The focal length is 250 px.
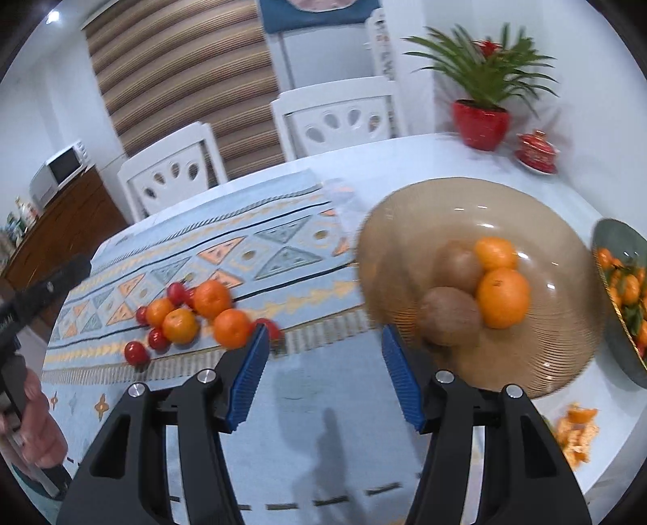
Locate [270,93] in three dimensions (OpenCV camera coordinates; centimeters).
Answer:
(-36.1, -117.4, 136.5)

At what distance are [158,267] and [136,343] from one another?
164 millimetres

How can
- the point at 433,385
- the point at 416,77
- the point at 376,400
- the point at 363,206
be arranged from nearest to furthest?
the point at 433,385 → the point at 376,400 → the point at 363,206 → the point at 416,77

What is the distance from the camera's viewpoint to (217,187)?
0.560m

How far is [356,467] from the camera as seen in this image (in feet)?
0.470

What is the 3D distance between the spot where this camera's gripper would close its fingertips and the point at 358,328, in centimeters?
10.6

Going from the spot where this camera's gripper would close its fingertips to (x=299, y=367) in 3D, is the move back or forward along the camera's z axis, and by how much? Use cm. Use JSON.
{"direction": "forward", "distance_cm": 8.4}

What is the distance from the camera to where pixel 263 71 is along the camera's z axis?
1244mm

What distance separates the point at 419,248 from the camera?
28.0cm

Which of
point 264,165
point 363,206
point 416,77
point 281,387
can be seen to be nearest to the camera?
point 281,387

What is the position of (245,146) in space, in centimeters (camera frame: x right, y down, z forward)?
(-56.3, -86.6, 158.5)

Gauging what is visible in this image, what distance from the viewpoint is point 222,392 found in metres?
0.070

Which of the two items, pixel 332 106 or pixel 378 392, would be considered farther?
pixel 332 106

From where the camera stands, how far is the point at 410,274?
0.868 feet

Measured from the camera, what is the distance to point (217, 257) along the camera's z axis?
0.339 m

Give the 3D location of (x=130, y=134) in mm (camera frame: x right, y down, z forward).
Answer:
(-1438, -983, 1234)

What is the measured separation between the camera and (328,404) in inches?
7.26

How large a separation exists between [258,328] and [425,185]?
25.8 cm

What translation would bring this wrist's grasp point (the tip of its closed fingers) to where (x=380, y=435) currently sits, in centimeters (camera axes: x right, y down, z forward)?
(4.3, 9.5, 2.8)

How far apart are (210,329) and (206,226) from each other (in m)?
0.217

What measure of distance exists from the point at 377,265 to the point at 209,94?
175.2 centimetres

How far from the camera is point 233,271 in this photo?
0.315 meters

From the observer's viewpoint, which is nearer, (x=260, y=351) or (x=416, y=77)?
(x=260, y=351)

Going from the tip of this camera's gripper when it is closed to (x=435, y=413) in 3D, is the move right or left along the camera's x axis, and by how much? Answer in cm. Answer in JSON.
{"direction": "right", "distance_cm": 3.3}

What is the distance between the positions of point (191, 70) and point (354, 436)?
1951 mm

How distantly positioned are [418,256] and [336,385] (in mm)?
171

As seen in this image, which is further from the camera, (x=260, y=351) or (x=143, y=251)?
(x=143, y=251)
